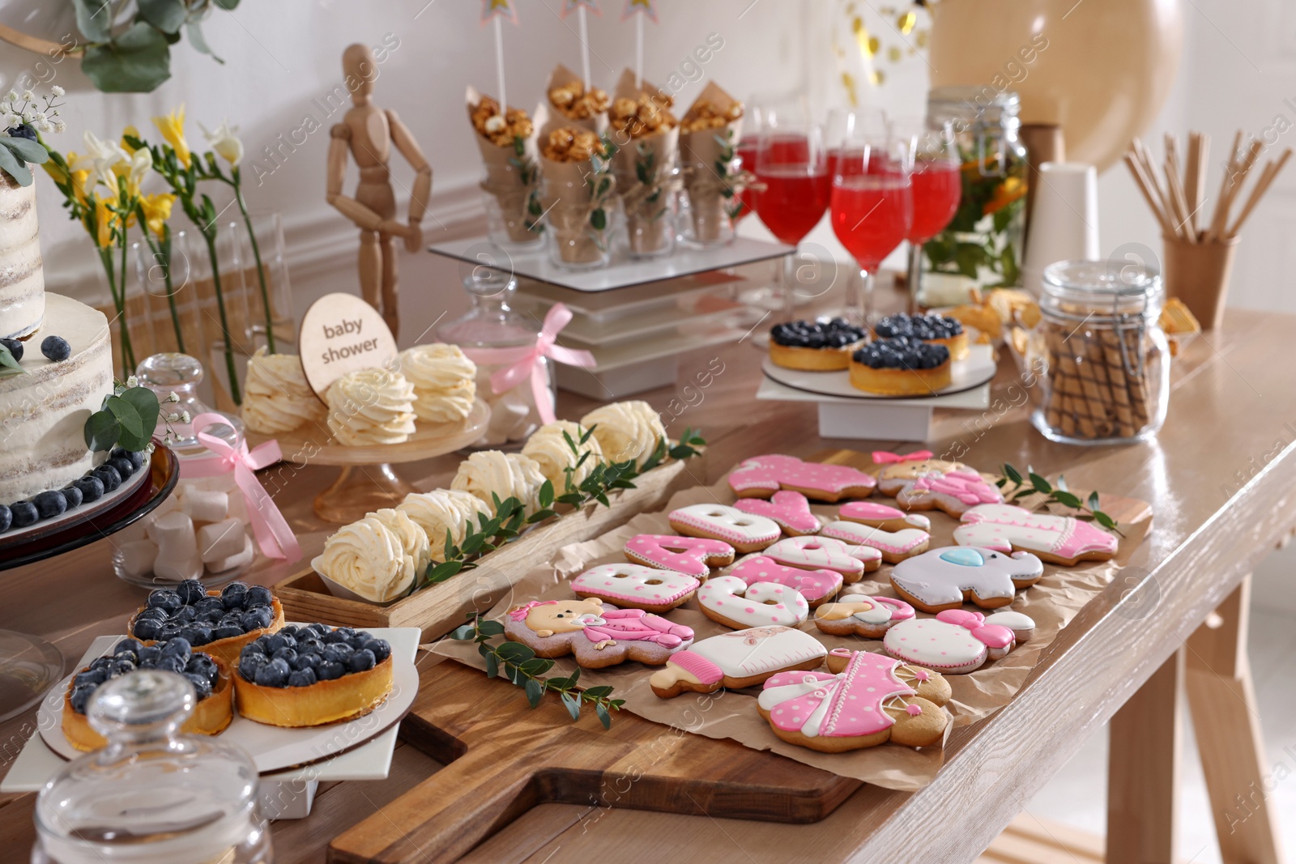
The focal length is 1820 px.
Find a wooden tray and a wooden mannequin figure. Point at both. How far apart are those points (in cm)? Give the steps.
Wooden tray: at (492, 566), depth ≈ 123.0 cm
Wooden mannequin figure: at (376, 184), depth ≈ 158.4 cm
Difference across the image ≈ 33.3 cm
Depth difference = 158.4 - 123.0 = 35.4 cm
Total distance = √(difference across the image² + depth difference²) = √(33.3² + 35.4²) = 48.6 cm
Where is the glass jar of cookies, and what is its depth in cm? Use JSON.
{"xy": [1098, 354], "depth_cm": 148.4}
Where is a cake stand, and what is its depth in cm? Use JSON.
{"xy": [373, 461], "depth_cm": 131.9}
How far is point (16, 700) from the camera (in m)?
1.145
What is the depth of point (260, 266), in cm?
150.3
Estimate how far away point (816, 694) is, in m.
1.076
